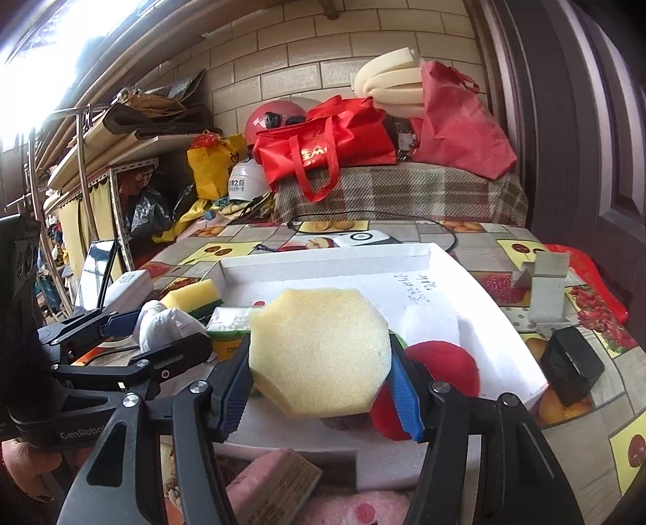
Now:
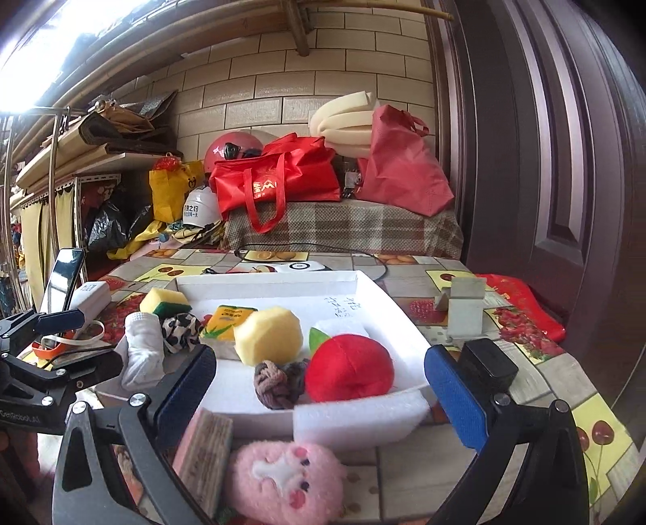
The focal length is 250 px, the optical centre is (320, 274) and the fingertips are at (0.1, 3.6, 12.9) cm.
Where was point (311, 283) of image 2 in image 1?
[376, 259]
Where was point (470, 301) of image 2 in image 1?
[553, 280]
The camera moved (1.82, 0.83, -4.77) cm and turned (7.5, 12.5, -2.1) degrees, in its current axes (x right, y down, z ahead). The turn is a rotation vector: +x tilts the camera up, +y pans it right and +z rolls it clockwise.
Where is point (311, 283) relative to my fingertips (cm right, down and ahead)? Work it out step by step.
Same point in image 1: (376, 259)
Lens distortion: too large to triangulate
Depth ~ 36.9 cm
Right of the camera = (x - centre x) * depth / focal length = (311 - 320) * 36.9 / 250 = -1.3 cm
Down from the camera = (y - centre y) * depth / focal length = (283 - 274) * 36.9 / 250 = 1.3 cm
From the fingertips = (right, down, depth) - fingertips = (-1.3, 1.3, 36.9) - (0.1, 3.6, 12.9) = (-1.4, -2.3, 24.0) cm
If I closed now, would that point be between the fingertips? no
